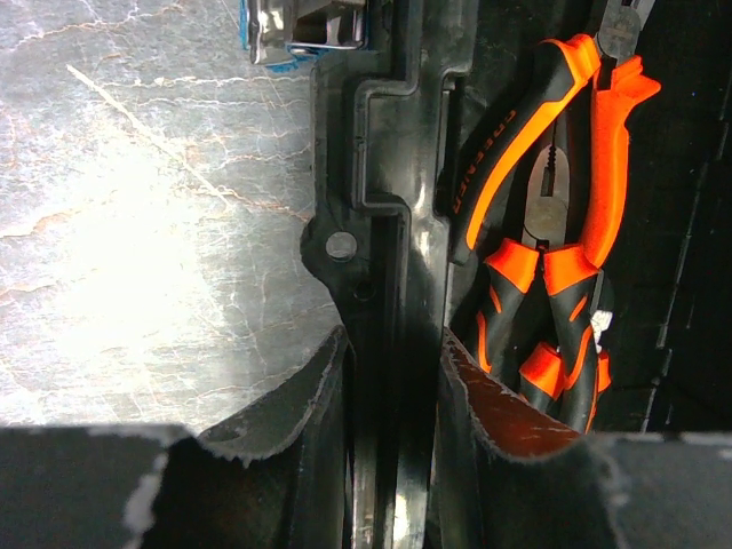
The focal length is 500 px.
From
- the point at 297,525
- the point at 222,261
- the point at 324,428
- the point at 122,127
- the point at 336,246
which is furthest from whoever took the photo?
the point at 222,261

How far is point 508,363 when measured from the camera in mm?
197

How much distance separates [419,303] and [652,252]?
0.151 meters

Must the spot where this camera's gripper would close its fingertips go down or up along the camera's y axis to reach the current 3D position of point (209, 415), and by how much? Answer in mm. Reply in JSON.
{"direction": "down", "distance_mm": 43}

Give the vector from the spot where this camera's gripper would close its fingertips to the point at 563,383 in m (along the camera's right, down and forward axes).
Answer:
(0.070, 0.024, 0.042)

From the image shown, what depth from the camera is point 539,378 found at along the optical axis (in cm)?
19.1

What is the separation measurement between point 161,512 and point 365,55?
0.096 metres

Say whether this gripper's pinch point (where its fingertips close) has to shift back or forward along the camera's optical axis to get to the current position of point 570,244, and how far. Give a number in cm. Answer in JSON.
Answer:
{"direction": "forward", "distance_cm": 3.6}

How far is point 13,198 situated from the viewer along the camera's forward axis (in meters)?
0.180

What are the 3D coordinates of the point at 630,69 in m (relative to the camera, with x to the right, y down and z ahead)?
(0.095, -0.073, 0.170)

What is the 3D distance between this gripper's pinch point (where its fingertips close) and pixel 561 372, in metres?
0.083

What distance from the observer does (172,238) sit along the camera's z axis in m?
0.195

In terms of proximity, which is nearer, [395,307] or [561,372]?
[395,307]

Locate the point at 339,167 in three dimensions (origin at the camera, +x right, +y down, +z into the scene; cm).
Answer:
(-0.6, -2.3, 10.9)

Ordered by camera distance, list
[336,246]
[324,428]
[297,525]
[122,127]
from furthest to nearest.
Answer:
1. [122,127]
2. [336,246]
3. [324,428]
4. [297,525]

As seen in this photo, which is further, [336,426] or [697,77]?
[697,77]

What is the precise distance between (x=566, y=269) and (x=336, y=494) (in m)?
0.123

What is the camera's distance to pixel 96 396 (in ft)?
0.686

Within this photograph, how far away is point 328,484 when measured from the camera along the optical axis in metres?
0.088

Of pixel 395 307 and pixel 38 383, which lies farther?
pixel 38 383

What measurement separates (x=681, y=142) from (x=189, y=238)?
20.5 centimetres

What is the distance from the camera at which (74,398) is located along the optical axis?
208 mm

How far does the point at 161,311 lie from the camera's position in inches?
8.00

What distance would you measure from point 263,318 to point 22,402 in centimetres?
9.9

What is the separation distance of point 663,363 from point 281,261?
7.15 inches

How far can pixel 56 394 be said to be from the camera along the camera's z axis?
205 mm

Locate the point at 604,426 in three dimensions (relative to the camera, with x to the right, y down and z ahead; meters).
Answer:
(0.111, 0.071, 0.223)
